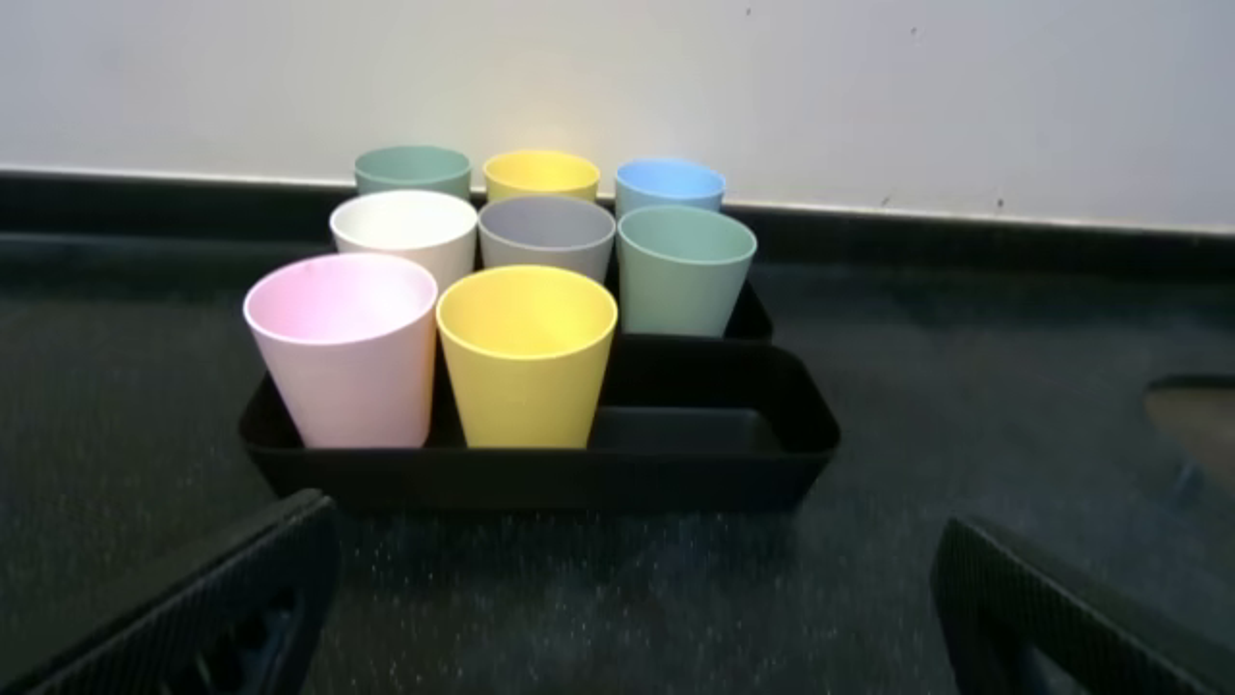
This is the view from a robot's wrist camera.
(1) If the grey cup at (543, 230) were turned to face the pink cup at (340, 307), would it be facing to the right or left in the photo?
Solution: left
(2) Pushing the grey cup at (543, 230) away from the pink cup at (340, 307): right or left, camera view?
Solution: right
